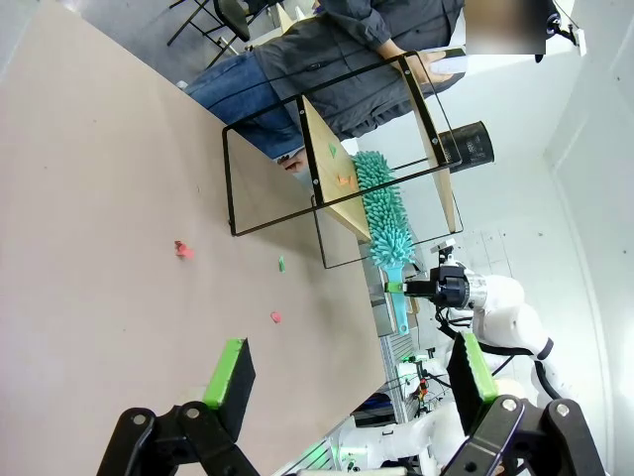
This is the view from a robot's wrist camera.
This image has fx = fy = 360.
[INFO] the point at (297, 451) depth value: 54 cm
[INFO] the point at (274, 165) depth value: 80 cm
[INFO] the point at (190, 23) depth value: 206 cm
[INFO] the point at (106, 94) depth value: 36 cm
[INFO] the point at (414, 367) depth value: 207 cm
